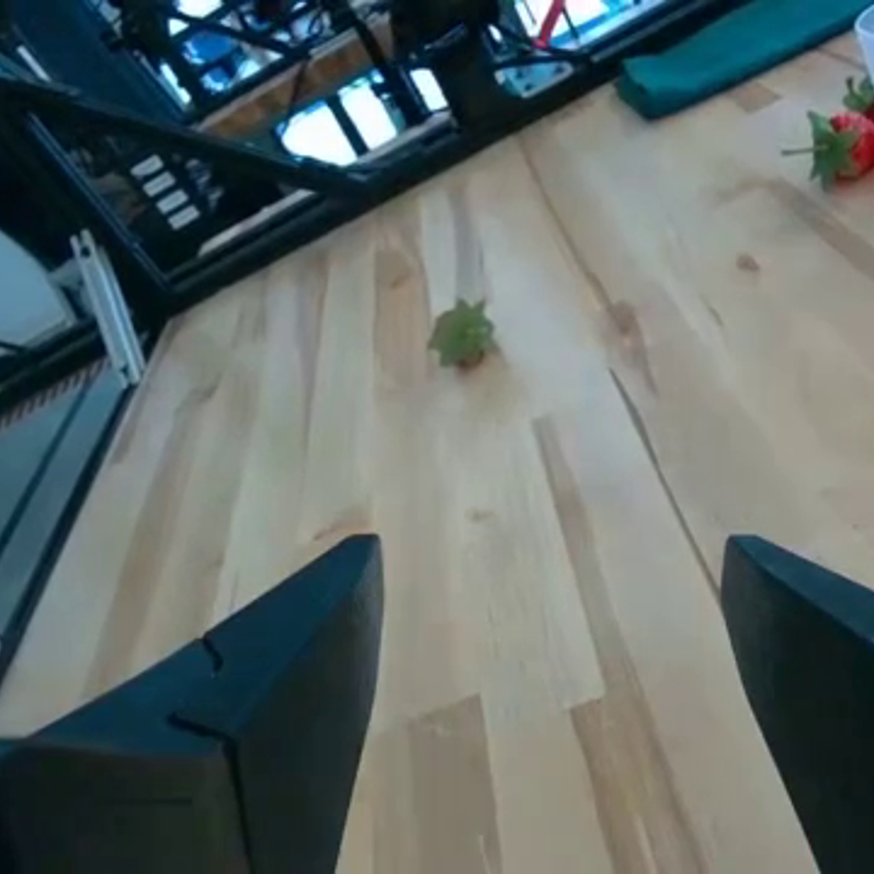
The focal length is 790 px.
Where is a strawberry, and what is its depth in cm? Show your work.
Location: (850, 144)
Opposite edges: (812, 123), (868, 170)
Span in the image = √((868 − 812)² + (170 − 123)²) = 73 px
Actual span ≈ 3.7 cm
Depth = focal length × actual span ÷ span in the image = 790 × 3.7 ÷ 73 = 40.0 cm
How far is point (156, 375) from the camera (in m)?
0.669
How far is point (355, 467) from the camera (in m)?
0.419
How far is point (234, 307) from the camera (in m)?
0.706
